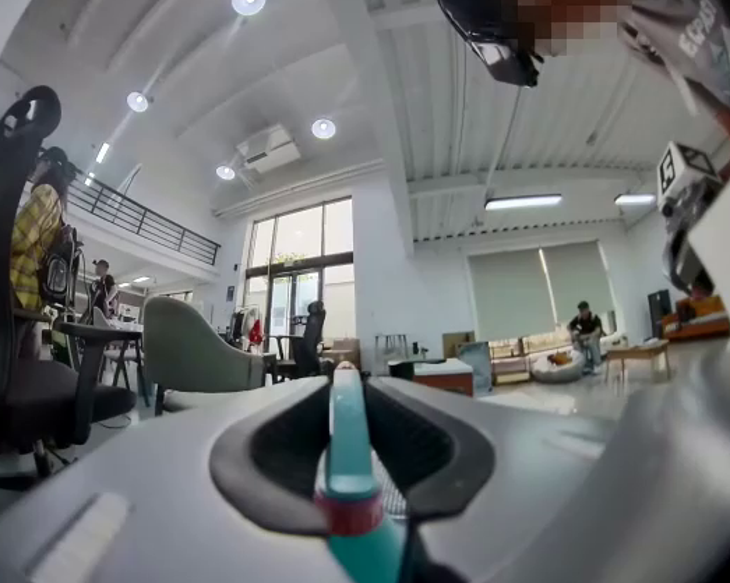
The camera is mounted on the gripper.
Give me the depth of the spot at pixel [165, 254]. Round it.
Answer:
About 3.9 meters.
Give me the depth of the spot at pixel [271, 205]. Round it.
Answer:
About 5.6 meters.
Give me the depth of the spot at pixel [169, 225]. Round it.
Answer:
About 4.2 meters.
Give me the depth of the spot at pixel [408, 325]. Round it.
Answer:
About 4.2 meters.
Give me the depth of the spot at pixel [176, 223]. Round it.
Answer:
About 4.3 meters.
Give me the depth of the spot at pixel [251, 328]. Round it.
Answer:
About 4.8 meters.
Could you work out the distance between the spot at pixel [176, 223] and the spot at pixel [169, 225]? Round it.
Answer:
About 0.2 meters.
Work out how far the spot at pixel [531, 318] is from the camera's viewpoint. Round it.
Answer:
About 3.8 meters.
